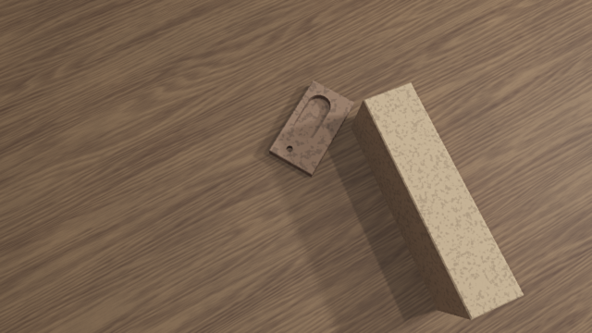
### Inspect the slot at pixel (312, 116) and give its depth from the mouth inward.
0.6 centimeters

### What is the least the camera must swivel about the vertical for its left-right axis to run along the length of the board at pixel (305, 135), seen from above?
60 deg

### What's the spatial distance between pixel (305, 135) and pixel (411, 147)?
8.2 centimeters

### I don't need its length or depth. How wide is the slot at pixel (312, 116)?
1.8 centimeters

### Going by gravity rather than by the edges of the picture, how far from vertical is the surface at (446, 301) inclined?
0 deg

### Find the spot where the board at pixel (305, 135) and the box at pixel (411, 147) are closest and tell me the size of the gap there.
0.7 centimeters

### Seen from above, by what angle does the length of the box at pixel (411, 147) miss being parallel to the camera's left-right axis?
68 deg

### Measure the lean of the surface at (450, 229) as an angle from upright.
90 deg

